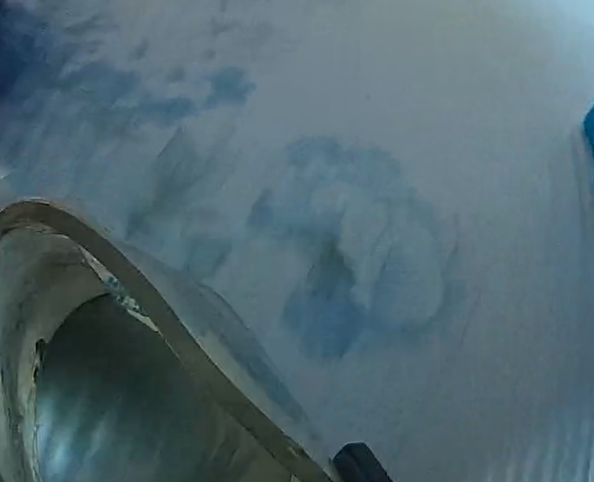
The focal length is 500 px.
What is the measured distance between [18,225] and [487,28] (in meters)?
0.227

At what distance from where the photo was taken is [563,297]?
0.165 m

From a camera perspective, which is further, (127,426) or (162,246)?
(162,246)

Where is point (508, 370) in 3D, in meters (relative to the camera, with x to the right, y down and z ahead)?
(0.069, 0.037, 0.147)

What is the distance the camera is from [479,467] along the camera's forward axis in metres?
0.131

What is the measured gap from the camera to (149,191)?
0.465ft

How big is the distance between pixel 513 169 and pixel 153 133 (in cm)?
13.3

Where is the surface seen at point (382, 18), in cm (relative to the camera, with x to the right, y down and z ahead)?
(4.2, -9.7, 20.3)

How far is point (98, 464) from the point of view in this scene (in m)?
0.108

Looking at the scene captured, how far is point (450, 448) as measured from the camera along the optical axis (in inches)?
5.18

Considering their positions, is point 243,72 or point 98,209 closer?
point 98,209

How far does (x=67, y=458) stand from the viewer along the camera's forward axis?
0.107m

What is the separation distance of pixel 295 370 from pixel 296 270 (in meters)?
0.028

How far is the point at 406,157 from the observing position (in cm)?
17.0

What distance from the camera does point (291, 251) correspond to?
0.144 m

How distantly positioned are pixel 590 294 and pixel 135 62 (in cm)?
18.5

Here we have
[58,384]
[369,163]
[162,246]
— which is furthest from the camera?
[369,163]
